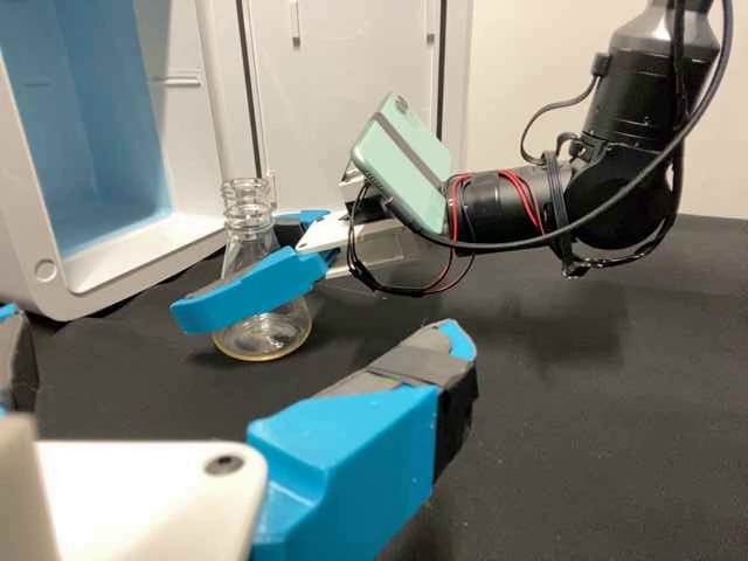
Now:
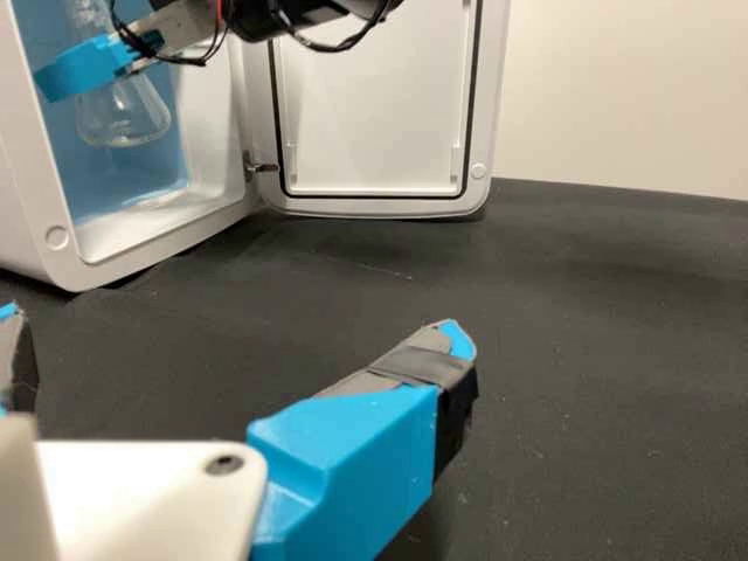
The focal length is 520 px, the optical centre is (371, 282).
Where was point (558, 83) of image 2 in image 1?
[520, 110]
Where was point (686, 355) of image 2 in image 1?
[638, 362]
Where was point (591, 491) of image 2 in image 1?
[547, 489]
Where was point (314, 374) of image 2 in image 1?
[294, 392]
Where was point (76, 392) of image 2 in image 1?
[67, 417]
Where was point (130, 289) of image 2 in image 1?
[117, 316]
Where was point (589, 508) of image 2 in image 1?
[545, 505]
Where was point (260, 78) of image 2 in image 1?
[238, 113]
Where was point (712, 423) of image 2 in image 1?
[658, 424]
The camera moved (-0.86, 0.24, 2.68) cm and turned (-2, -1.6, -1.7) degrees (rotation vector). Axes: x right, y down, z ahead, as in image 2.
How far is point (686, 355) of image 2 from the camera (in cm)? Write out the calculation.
Same point in image 1: (638, 362)
Lens distortion: small
Corrected for the turn = (638, 362) rotated by (2, 1.6, 1.7) degrees = (653, 353)
Disparity in x = 653 - 686 = -33 px
Pixels from centre = 653 - 371 = 282 px
Depth = (focal length * move right - pixels from centre * move ahead) / disparity = (520 * (-0.86) - 282 * 2.68) / (-33) = (-447.2 - 755.76) / (-33) = -1202.96 / (-33) = 36.5 cm
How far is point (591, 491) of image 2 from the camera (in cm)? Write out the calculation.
Same point in image 1: (547, 489)
Lens distortion: small
Corrected for the turn = (547, 489) rotated by (2, 1.6, 1.7) degrees = (555, 475)
Disparity in x = 555 - 591 = -36 px
Pixels from centre = 555 - 371 = 184 px
Depth = (focal length * move right - pixels from centre * move ahead) / disparity = (520 * (-0.86) - 184 * 2.68) / (-36) = (-447.2 - 493.12) / (-36) = -940.32 / (-36) = 26.1 cm
